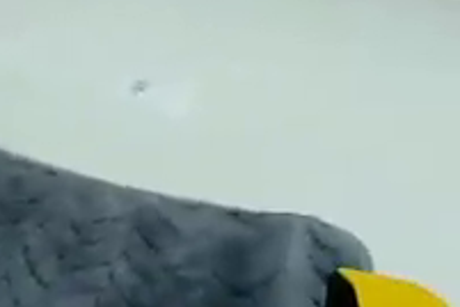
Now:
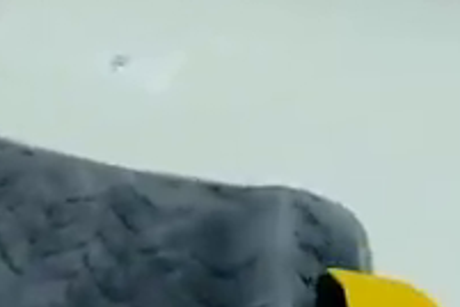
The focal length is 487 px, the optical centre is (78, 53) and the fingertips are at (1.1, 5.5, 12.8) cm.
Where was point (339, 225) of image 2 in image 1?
[347, 249]
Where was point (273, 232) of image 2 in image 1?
[286, 255]
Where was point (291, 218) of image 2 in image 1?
[304, 243]
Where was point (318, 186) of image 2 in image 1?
[327, 215]
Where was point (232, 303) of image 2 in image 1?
out of view
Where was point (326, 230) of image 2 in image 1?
[335, 253]
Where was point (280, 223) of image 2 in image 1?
[293, 247]
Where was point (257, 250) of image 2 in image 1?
[272, 271]
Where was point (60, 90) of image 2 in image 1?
[84, 112]
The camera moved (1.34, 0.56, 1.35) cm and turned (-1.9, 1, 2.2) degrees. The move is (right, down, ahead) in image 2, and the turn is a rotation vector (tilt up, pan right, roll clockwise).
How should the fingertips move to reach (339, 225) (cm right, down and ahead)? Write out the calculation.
In image 1: (347, 249)
Lens distortion: too large to triangulate
Depth by eye ≈ 20.2 cm
Right of the camera ≈ 12.7 cm
Down from the camera ≈ 8.4 cm
Offset = (right, down, depth) - fingertips = (12.7, 8.4, 20.2) - (1.1, 5.5, 12.8) = (11.6, 2.9, 7.4) cm
Between the fingers? no
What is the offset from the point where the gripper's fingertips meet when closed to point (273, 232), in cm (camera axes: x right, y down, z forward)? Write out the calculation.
In image 1: (286, 255)
Lens distortion: too large to triangulate
Depth by eye ≈ 20.6 cm
Right of the camera ≈ 9.2 cm
Down from the camera ≈ 8.5 cm
Offset = (right, down, depth) - fingertips = (9.2, 8.5, 20.6) - (1.1, 5.5, 12.8) = (8.1, 3.0, 7.8) cm
Between the fingers? no
